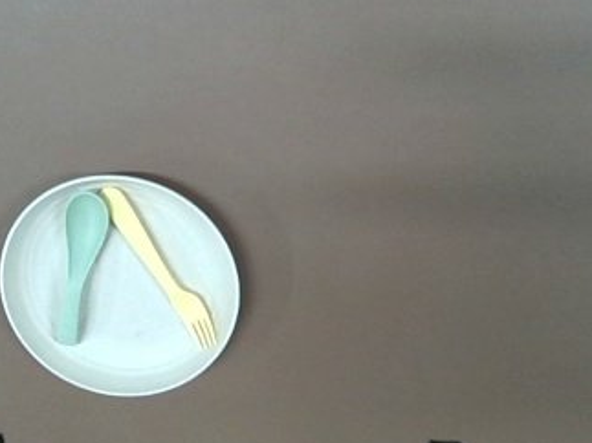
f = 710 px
the plate located at [136, 350] width (real) - 19.9 cm
depth of the plate located at [136, 350] - 62.4 cm
the plate located at [136, 350] distance from the spoon located at [87, 215] - 13.5 cm
